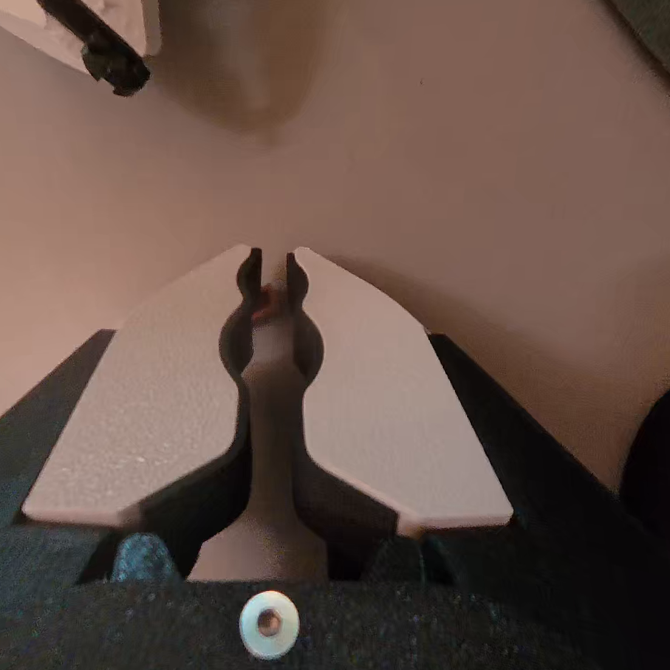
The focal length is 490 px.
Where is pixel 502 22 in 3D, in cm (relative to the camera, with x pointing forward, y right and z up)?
(15.9, 5.4, 10.4)

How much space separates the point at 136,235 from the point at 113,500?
11.5cm

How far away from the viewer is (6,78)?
15.9cm

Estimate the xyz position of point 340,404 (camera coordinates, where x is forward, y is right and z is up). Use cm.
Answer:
(8.1, 0.0, -1.1)

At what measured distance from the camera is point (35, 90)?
15.9 centimetres

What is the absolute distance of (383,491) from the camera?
0.230ft

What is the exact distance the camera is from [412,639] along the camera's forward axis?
0.173 feet

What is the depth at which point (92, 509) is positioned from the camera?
62 millimetres

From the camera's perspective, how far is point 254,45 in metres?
0.159

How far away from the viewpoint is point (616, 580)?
0.213ft

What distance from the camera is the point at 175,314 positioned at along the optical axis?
96 mm

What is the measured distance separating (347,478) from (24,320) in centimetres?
13.9

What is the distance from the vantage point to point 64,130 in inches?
6.23

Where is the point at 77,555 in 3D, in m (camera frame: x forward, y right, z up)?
(0.058, -0.031, -0.026)
